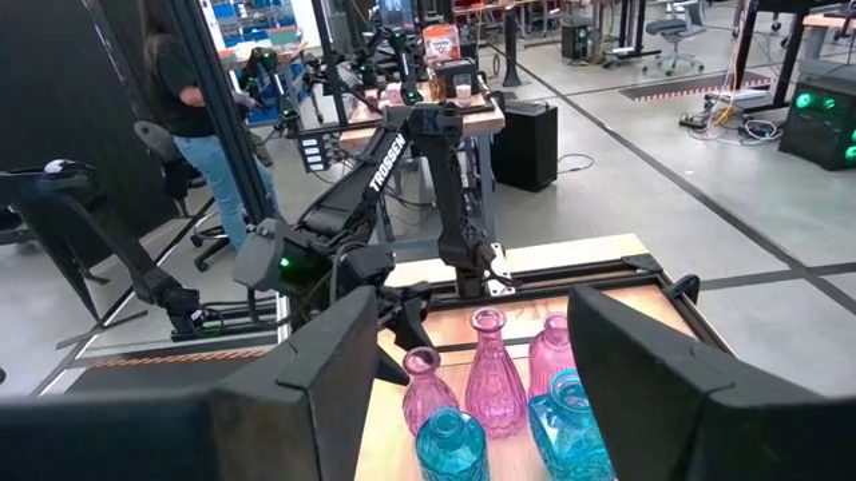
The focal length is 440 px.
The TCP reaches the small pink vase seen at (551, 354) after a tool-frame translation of 0.121 m right, 0.220 m down and 0.289 m forward.
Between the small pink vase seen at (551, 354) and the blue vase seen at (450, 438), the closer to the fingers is the blue vase.
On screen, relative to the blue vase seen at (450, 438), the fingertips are higher.
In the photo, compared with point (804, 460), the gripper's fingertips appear higher.
